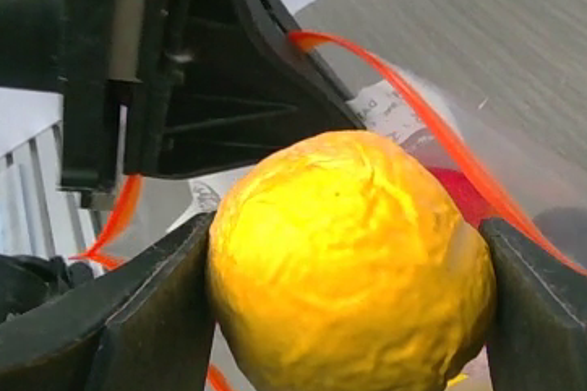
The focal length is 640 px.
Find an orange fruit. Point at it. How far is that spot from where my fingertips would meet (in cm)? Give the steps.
Where the fingertips would meet: pixel (348, 229), depth ≈ 14.9 cm
Orange fruit: pixel (354, 284), depth ≈ 10.3 cm
Forward = object depth - fingertip depth = 10.3 - 14.9 = -4.6 cm
Right of the fingertips ≈ 0.2 cm
Down from the fingertips ≈ 0.3 cm
Straight-line distance = √(forward² + right² + down²) = √((-4.6)² + 0.2² + 0.3²) = 4.6 cm
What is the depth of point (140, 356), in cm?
9.4
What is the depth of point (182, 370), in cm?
11.6
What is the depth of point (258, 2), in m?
0.180
